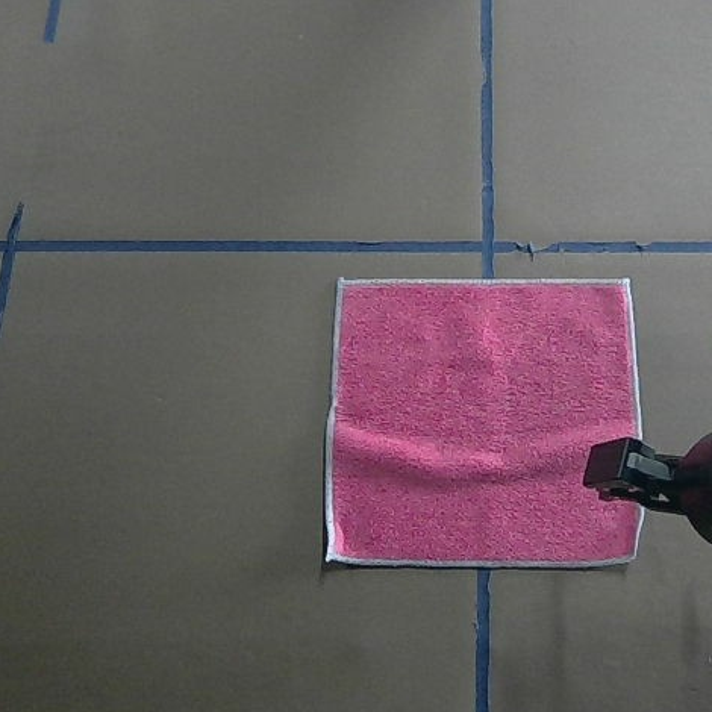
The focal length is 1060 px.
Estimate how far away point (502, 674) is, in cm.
77.4
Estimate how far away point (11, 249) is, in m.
0.893
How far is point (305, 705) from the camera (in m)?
0.765
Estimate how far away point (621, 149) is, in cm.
93.6
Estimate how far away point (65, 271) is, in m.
0.885
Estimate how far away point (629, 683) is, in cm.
77.0
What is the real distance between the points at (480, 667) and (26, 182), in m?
0.567
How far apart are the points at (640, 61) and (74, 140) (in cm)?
51.0
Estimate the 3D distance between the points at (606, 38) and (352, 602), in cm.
55.4
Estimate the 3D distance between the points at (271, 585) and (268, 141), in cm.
39.0
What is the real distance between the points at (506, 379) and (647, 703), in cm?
27.0
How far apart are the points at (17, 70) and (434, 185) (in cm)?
39.6
